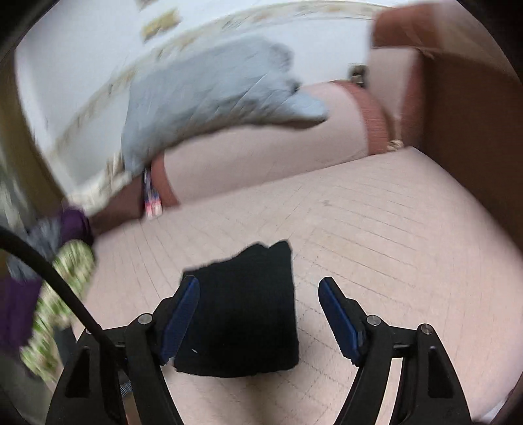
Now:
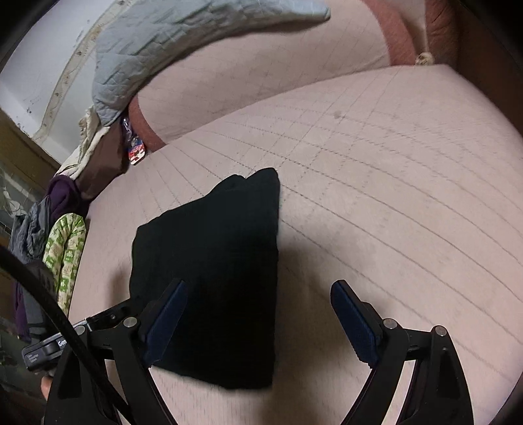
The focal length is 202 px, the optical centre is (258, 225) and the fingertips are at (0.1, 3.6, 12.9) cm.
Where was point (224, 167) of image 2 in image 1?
[245, 235]
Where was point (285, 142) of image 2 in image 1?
[291, 221]
